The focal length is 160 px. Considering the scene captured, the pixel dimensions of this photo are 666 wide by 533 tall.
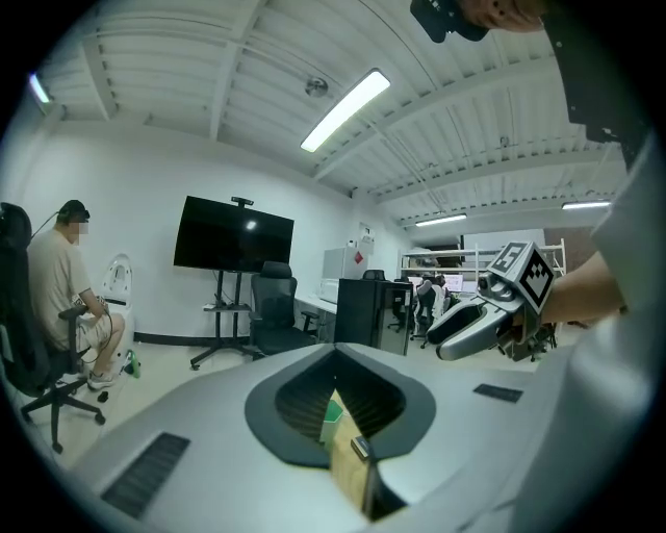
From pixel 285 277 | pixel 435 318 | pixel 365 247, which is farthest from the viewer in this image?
pixel 365 247

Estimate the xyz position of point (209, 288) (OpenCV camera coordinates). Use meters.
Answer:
(-2.333, 0.456, 2.390)

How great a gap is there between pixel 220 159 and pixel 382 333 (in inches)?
169.68

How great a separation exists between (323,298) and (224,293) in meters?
1.80

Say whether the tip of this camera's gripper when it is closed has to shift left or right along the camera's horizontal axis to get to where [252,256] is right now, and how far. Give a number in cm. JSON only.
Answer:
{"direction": "left", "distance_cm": 140.7}

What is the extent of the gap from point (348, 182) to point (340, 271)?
298.5 cm

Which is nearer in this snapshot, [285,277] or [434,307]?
[285,277]

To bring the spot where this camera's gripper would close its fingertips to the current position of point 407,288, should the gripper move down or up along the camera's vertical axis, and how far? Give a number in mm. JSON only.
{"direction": "down", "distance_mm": 208}

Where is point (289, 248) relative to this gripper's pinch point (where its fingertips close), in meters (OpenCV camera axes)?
(-0.884, -0.339, 2.683)

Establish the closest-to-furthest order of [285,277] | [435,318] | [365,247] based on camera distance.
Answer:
1. [285,277]
2. [435,318]
3. [365,247]

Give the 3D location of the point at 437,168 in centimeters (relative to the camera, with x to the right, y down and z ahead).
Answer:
(266.3, -256.6, 341.8)

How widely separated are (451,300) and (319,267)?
359.0 cm

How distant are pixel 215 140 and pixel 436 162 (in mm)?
5355

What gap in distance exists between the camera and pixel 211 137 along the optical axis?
2366 mm

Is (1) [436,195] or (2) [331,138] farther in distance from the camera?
(1) [436,195]

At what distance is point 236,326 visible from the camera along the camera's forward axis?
7.599ft

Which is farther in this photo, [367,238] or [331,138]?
[367,238]

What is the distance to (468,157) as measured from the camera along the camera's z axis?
274.3cm

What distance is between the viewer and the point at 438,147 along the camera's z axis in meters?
2.75

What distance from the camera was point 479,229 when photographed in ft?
16.41

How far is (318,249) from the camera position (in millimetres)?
4055

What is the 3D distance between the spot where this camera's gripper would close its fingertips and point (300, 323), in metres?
3.55

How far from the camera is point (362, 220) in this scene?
4.94 m

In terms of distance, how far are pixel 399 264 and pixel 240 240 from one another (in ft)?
18.82

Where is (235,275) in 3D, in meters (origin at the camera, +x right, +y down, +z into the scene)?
(-1.887, 0.212, 2.609)

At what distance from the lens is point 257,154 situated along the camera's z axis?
3110 millimetres

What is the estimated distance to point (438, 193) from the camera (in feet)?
14.54
